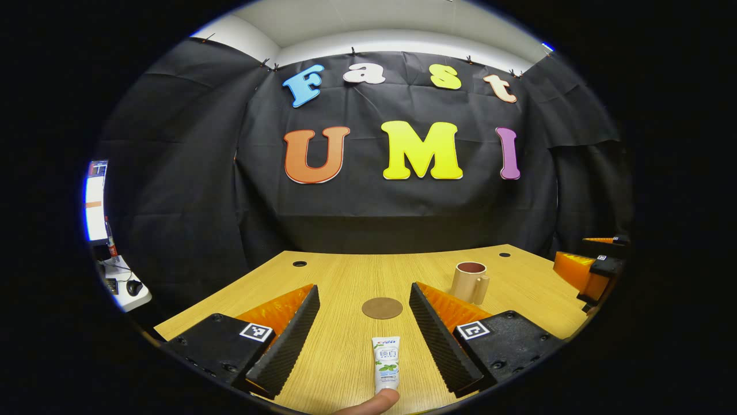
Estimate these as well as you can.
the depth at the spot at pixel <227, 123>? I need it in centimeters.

~60.6 cm

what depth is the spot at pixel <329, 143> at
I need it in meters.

~0.774 m

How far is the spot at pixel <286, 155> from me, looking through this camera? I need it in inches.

~30.3 in

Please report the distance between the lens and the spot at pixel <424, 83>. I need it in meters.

~0.791 m

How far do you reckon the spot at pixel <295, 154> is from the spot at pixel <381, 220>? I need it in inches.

~20.5 in

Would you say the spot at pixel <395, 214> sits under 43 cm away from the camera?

Nope

